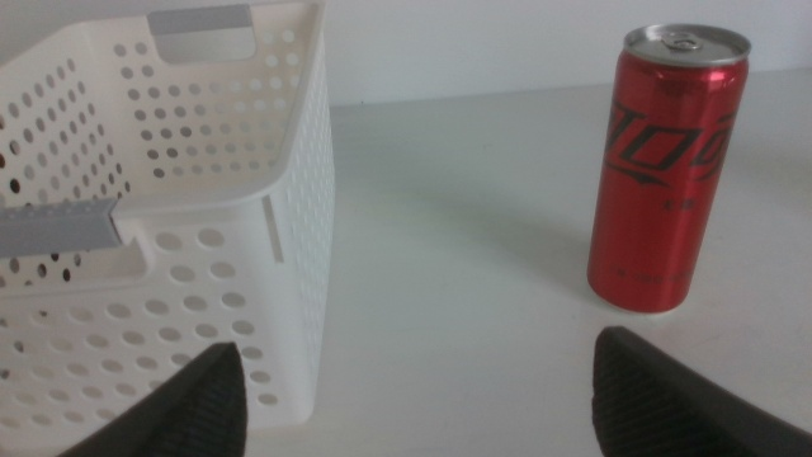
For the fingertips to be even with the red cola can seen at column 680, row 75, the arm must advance 6 inches.
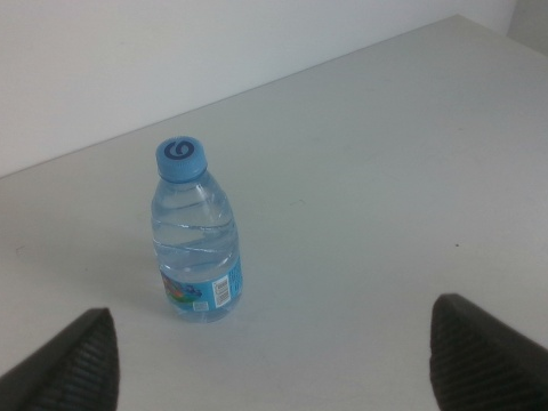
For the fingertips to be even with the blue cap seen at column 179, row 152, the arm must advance 9 inches.
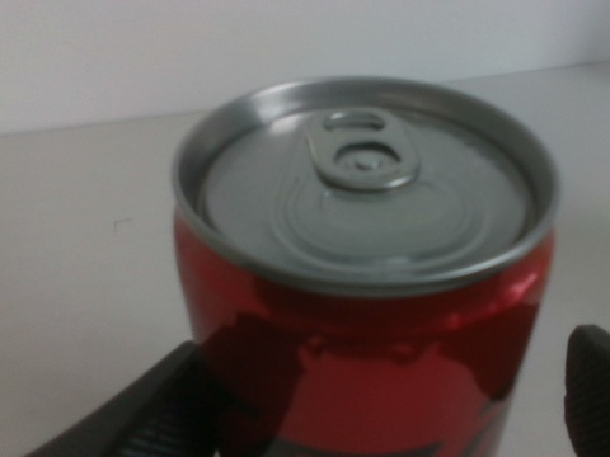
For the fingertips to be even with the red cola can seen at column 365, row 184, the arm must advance 2 inches.
